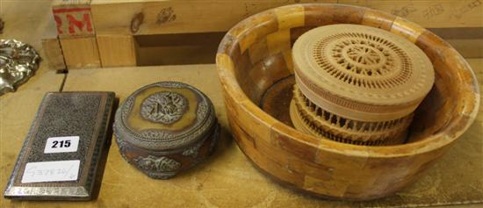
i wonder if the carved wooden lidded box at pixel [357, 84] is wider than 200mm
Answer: No
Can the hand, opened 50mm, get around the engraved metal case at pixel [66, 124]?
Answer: No
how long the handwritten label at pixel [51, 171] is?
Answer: ~51mm
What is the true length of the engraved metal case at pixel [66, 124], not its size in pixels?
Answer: ~125mm
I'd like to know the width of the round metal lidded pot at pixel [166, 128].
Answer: ~93mm
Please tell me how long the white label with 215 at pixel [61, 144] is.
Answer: ~32mm
